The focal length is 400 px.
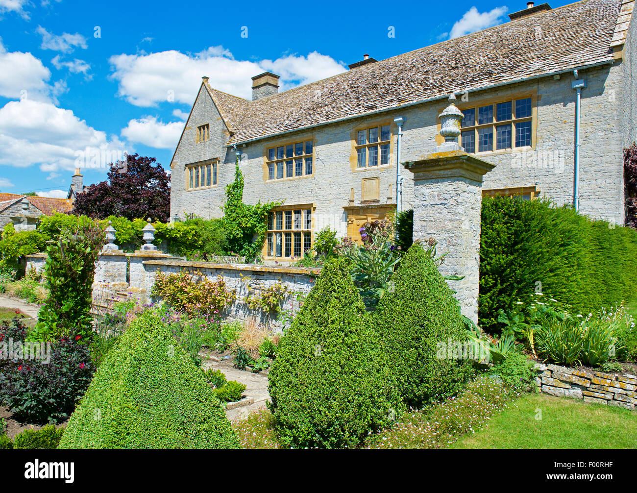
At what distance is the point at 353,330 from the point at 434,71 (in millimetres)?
13351

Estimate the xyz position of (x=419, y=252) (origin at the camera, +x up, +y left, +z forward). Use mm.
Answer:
(-77, -1265, 5016)

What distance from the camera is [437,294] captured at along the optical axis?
4.77 metres

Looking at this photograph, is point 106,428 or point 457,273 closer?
point 106,428

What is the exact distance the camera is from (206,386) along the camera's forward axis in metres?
3.19

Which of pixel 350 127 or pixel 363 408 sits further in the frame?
pixel 350 127

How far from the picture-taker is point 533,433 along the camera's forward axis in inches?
166

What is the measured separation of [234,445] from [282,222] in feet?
49.4

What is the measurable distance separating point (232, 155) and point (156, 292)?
1151 centimetres

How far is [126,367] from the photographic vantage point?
9.86 ft

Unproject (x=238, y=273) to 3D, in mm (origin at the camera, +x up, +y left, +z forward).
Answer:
(-604, 1780, 8867)

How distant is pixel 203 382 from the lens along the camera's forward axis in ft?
10.4

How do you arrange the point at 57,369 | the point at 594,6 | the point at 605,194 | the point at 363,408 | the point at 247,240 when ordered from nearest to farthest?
the point at 363,408
the point at 57,369
the point at 605,194
the point at 594,6
the point at 247,240

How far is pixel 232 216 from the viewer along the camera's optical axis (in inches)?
755

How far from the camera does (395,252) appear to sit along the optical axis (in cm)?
648

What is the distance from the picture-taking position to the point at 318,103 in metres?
18.0

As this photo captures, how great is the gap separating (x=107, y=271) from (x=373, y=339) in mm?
10804

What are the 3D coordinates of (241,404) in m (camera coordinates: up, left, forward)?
(-2.07, 1.01, 5.24)

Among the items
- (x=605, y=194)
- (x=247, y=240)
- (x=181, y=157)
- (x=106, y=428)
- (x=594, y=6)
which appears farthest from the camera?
(x=181, y=157)

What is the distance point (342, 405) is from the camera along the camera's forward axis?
11.8 ft

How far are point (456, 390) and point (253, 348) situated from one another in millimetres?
3806

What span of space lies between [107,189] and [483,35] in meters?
24.5

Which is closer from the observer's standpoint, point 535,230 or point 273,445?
point 273,445
